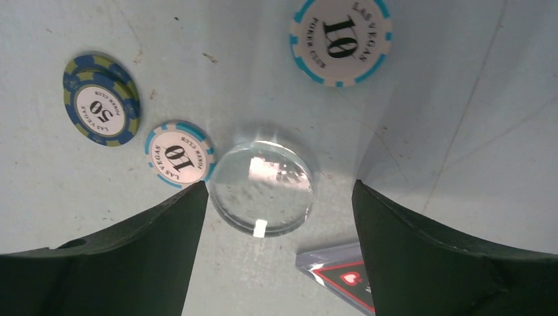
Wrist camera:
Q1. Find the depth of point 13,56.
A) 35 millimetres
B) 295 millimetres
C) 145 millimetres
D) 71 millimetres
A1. C)

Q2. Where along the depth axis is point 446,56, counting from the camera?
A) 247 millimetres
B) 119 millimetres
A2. B)

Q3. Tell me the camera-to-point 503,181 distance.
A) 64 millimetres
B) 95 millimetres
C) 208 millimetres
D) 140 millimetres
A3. D)

